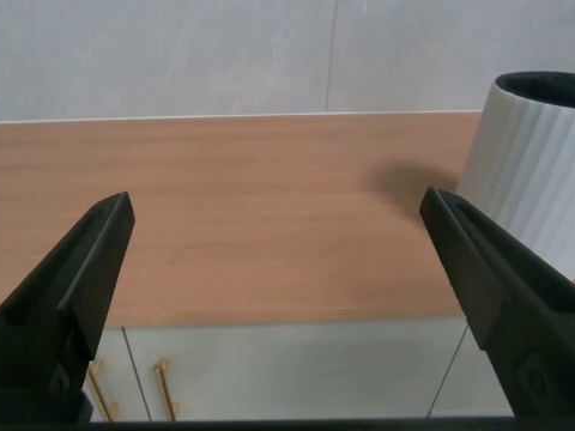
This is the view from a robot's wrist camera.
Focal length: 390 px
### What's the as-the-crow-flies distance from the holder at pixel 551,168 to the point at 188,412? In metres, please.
0.462 meters

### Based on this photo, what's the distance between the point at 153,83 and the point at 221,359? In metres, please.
0.601 meters

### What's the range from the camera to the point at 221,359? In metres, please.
0.431 meters

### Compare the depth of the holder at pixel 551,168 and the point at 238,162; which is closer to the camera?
the holder at pixel 551,168

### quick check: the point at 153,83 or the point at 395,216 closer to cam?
the point at 395,216

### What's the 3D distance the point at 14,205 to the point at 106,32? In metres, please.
0.396 meters

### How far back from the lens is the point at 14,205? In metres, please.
0.521 meters

